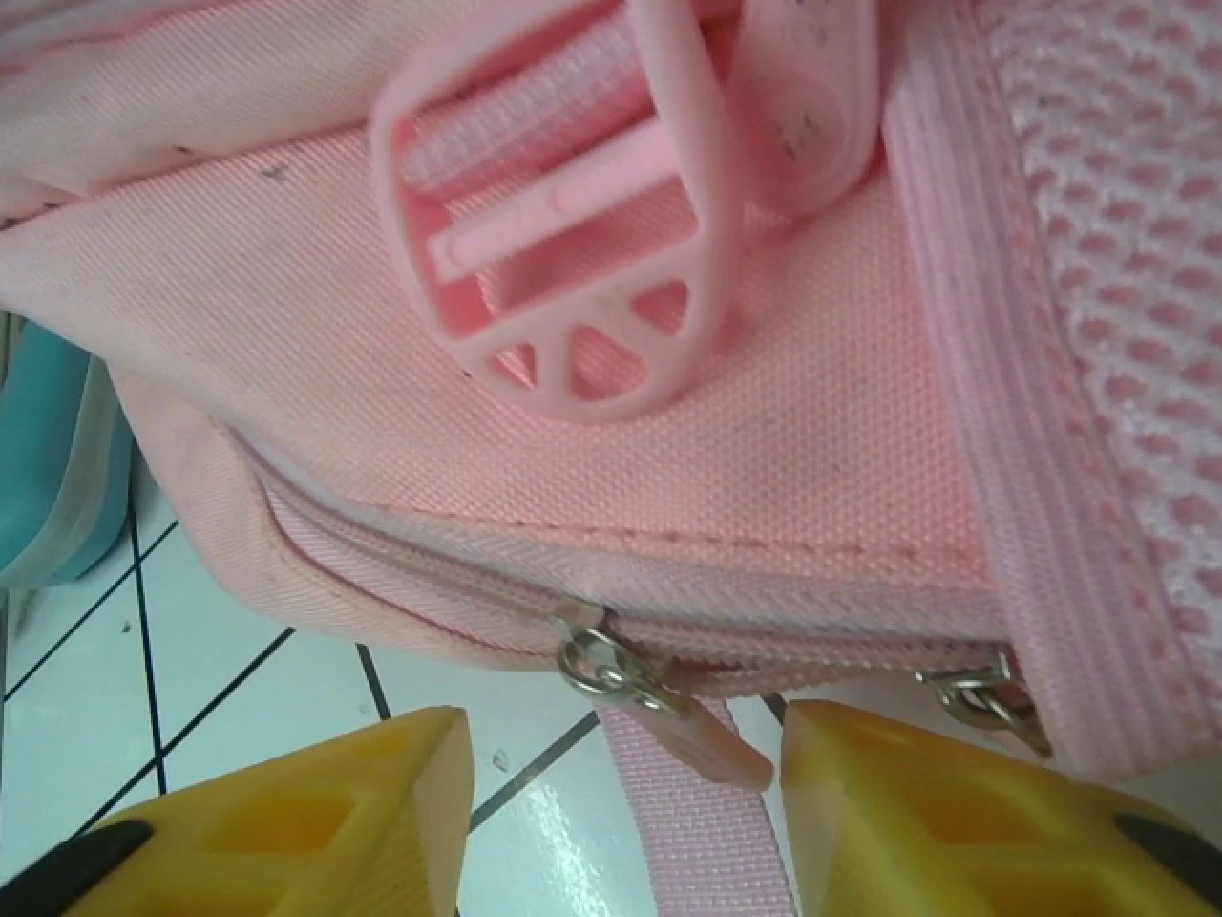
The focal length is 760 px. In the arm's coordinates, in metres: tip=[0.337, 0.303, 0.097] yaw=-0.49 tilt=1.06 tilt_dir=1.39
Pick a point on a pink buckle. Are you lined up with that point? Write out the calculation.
Pink buckle: at (564, 249)
Going straight down, the gripper lands at: (817, 801)
Offset right in the image ≈ 0.019 m (measured parallel to the ground, though from here the point appears left of the landing spot)
Offset up in the image ≈ 0.034 m
Image right, in the arm's axes = (cos(yaw), sin(yaw)) = (cos(-0.49), sin(-0.49)) = (0.882, -0.471)
Image up, in the arm's axes = (-sin(yaw), cos(yaw)) = (0.471, 0.882)
Move = offset right × image right + offset up × image up = 0.019 × (0.882, -0.471) + 0.034 × (0.471, 0.882) = (0.033, 0.021) m
New position = tip + move = (0.337, 0.303) + (0.033, 0.021) = (0.370, 0.324) m
Length of the move = √(0.033² + 0.021²) = 0.039 m
Lined up (within 0.02 m)? 0.039 ≥ 0.02, so no
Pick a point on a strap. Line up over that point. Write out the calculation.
Strap: at (697, 841)
Going straight down, the gripper lands at: (817, 801)
Offset right in the image ≈ -0.024 m
Offset up in the image ≈ -0.007 m
Image right, in the arm's axes = (cos(yaw), sin(yaw)) = (cos(-0.49), sin(-0.49)) = (0.882, -0.471)
Image up, in the arm's axes = (-sin(yaw), cos(yaw)) = (0.471, 0.882)
Move = offset right × image right + offset up × image up = -0.024 × (0.882, -0.471) + (-0.007) × (0.471, 0.882) = (-0.024, 0.005) m
New position = tip + move = (0.337, 0.303) + (-0.024, 0.005) = (0.313, 0.308) m
Length of the move = √((-0.024)² + 0.005²) = 0.025 m
Lined up to begin with (within 0.02 m)? 0.025 ≥ 0.02, so no
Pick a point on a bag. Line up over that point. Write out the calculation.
Bag: at (573, 478)
Going straight down, the gripper lands at: (817, 801)
Offset right in the image ≈ 0.012 m (measured parallel to the ground, though from here the point appears left of the landing spot)
Offset up in the image ≈ 0.021 m
Image right, in the arm's axes = (cos(yaw), sin(yaw)) = (cos(-0.49), sin(-0.49)) = (0.882, -0.471)
Image up, in the arm's axes = (-sin(yaw), cos(yaw)) = (0.471, 0.882)
Move = offset right × image right + offset up × image up = 0.012 × (0.882, -0.471) + 0.021 × (0.471, 0.882) = (0.020, 0.013) m
New position = tip + move = (0.337, 0.303) + (0.020, 0.013) = (0.357, 0.316) m
Length of the move = √(0.020² + 0.013²) = 0.024 m
Lined up to begin with (within 0.02 m)? 0.024 ≥ 0.02, so no
